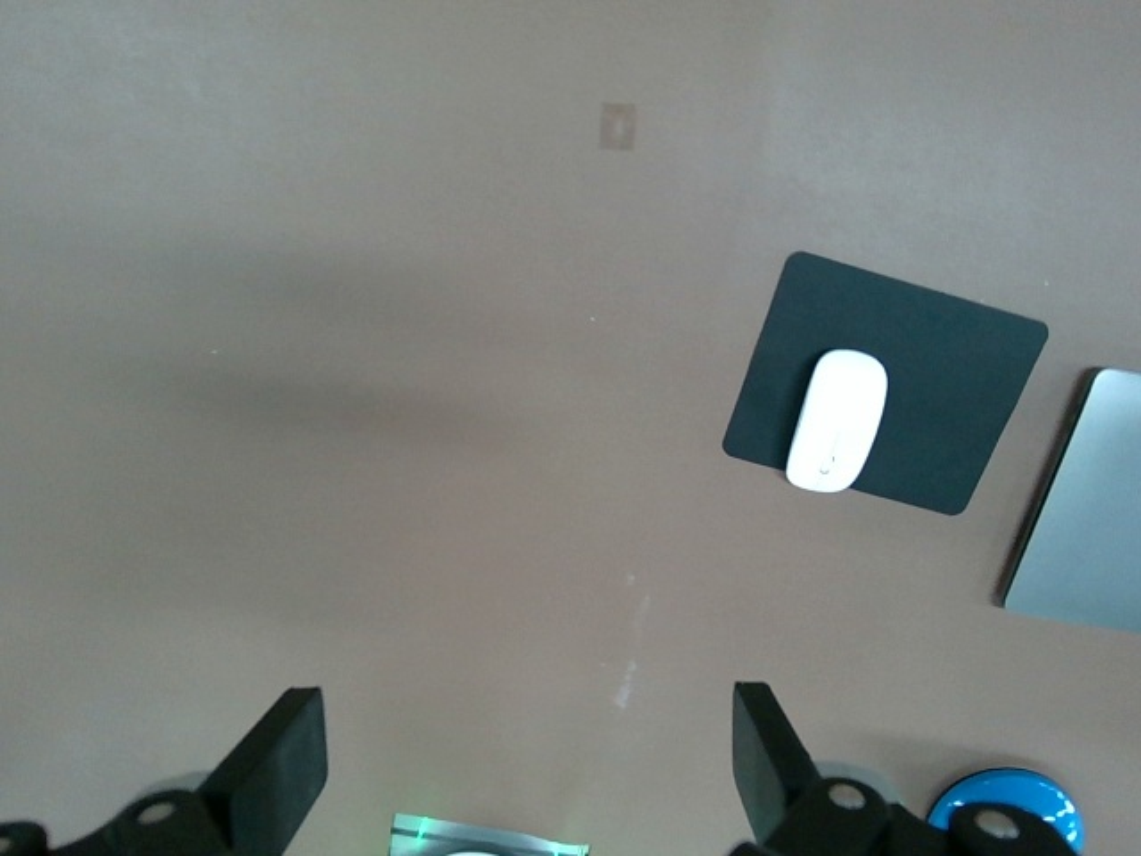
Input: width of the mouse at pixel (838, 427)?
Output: 2.4 inches
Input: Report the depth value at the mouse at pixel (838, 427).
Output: 20.3 inches
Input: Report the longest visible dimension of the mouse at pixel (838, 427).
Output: 4.3 inches
